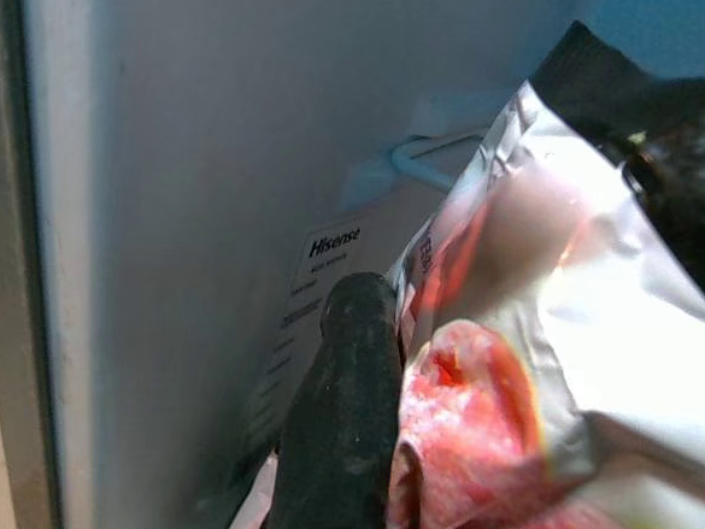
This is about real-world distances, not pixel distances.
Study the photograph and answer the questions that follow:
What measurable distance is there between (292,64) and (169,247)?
1.52 inches

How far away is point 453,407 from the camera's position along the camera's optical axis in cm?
6.1

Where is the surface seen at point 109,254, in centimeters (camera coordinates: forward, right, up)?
(7.9, -4.0, 0.2)

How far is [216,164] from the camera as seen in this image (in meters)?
0.083

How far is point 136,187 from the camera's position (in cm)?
7.4

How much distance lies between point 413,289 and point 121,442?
77mm

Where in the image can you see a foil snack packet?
(533, 318)

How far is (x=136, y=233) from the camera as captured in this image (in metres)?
0.079

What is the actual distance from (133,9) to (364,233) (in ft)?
0.299

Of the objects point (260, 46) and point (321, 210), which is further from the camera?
point (321, 210)

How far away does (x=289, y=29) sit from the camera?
0.080 meters

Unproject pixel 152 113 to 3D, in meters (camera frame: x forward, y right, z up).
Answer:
(0.070, -0.029, 0.022)

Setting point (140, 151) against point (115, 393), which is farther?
point (115, 393)

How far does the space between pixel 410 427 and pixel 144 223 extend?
5.2cm

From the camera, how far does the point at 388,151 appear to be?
0.126 metres

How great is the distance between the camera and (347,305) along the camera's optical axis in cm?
8.5

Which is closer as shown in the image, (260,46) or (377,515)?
(377,515)

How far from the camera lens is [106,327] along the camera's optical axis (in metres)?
0.086
